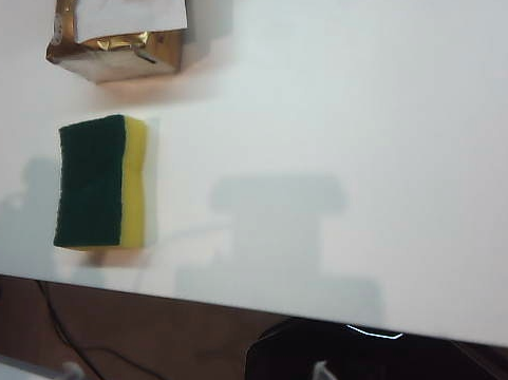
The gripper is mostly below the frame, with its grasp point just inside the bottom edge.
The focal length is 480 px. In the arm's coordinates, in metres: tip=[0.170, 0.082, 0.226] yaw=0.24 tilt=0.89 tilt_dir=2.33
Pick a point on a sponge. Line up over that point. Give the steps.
Sponge: at (102, 184)
Going straight down, the gripper lands at: (427, 317)
Error right in the picture ≈ -0.228 m
Error up in the picture ≈ 0.088 m
Picture right, in the arm's axes = (cos(yaw), sin(yaw)) = (cos(0.24), sin(0.24)) = (0.971, 0.238)
Picture up, in the arm's axes = (-sin(yaw), cos(yaw)) = (-0.238, 0.971)
Move = error right · picture right + error up · picture up = -0.228 · (0.971, 0.238) + 0.088 · (-0.238, 0.971) = (-0.242, 0.031) m
Goal = tip + move = (0.170, 0.082) + (-0.242, 0.031) = (-0.072, 0.113) m
Length of the move = √((-0.242)² + 0.031²) = 0.244 m
Lined up before moving (within 0.02 m)? 0.244 ≥ 0.02, so no
